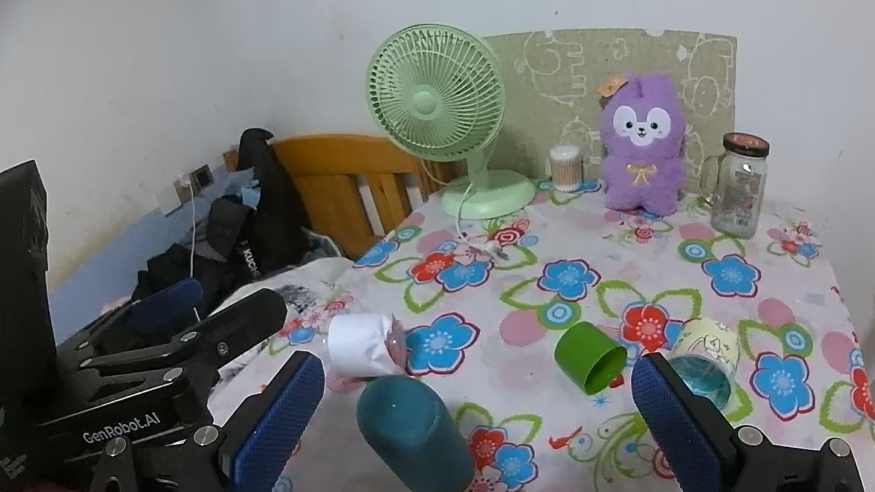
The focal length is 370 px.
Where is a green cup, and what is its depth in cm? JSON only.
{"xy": [588, 355], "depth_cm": 29.9}
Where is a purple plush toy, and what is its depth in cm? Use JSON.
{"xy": [642, 123], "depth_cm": 50.9}
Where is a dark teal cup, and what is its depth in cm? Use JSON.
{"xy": [404, 420], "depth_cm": 20.4}
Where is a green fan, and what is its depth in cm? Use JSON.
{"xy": [434, 82], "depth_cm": 47.8}
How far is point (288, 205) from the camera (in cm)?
99.9
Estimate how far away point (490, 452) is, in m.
0.284
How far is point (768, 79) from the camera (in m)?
0.421
